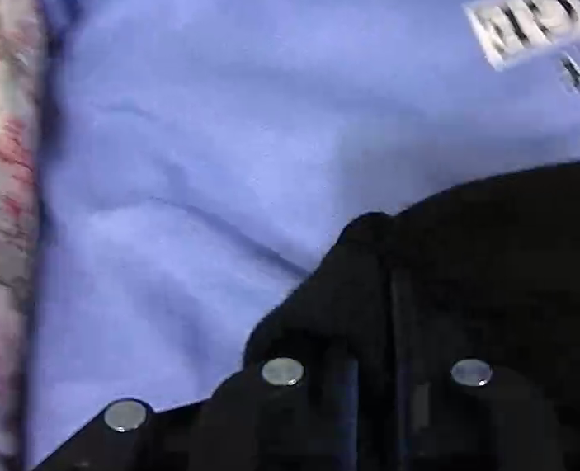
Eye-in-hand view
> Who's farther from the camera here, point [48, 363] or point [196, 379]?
point [48, 363]
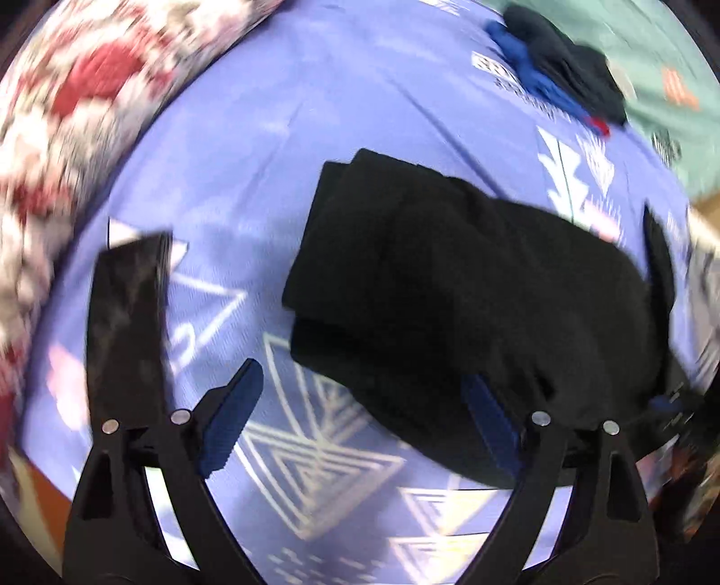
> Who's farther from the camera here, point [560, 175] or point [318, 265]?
point [560, 175]
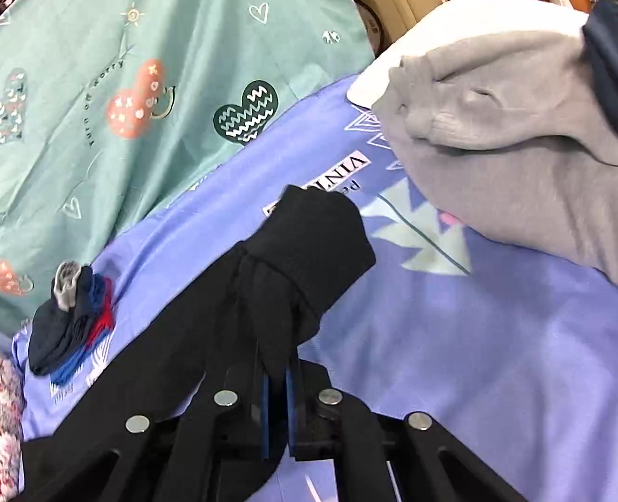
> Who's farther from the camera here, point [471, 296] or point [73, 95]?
point [73, 95]
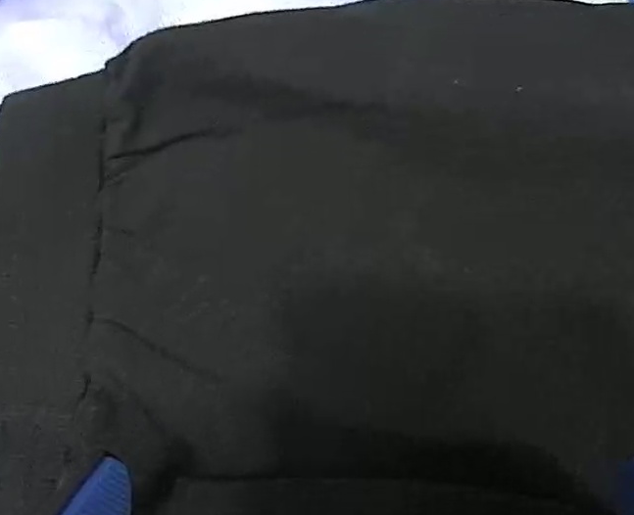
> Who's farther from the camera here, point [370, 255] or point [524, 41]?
point [524, 41]
